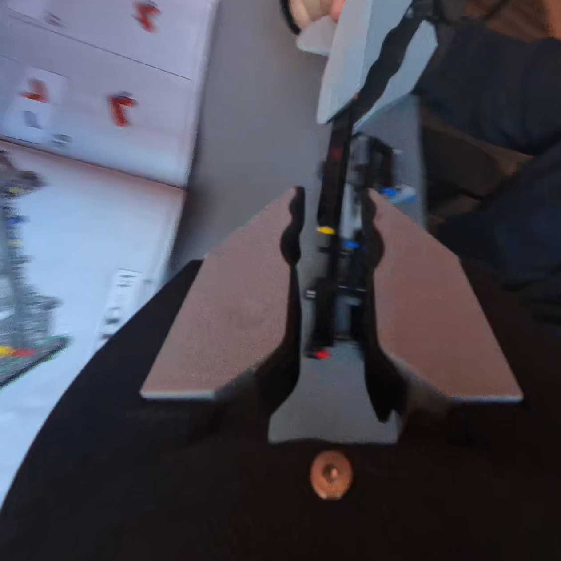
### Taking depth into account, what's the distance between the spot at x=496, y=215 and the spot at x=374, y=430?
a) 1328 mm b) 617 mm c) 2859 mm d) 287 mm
d

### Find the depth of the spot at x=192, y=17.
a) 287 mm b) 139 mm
a

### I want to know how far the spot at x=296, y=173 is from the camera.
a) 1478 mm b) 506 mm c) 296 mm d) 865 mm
c

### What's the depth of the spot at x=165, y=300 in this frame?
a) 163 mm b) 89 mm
b

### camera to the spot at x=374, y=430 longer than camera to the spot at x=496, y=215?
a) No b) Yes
a

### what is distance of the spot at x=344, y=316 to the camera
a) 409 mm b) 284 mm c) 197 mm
b

